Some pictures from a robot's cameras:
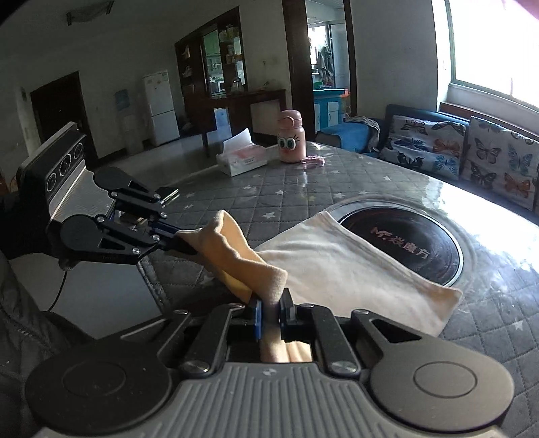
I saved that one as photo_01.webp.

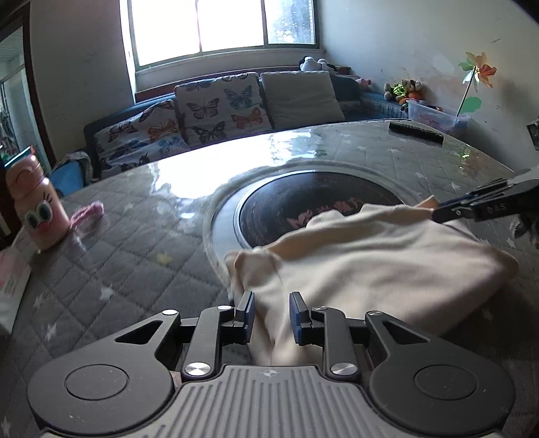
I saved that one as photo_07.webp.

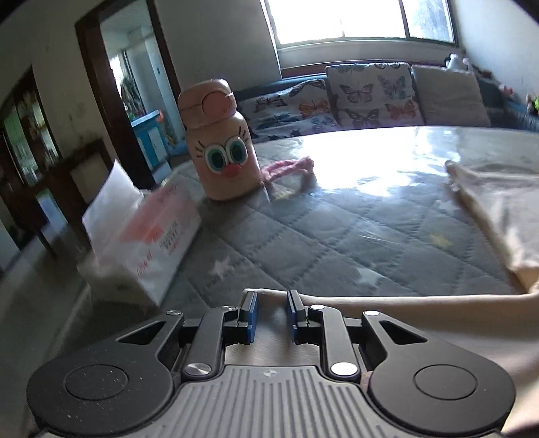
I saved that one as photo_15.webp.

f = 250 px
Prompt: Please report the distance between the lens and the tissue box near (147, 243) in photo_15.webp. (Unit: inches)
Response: 7.8 inches

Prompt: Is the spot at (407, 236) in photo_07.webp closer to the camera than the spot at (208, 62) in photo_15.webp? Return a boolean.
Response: true

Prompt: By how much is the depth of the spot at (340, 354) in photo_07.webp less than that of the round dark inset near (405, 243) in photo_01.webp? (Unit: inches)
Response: 12.8 inches

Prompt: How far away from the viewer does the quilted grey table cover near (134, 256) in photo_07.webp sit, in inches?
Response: 10.4 inches

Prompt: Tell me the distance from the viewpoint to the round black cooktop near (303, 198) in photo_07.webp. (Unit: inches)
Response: 13.3 inches

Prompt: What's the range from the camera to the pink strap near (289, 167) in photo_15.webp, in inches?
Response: 12.6 inches

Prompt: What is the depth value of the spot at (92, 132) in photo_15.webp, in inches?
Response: 72.9 inches

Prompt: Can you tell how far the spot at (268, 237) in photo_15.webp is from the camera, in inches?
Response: 9.4 inches

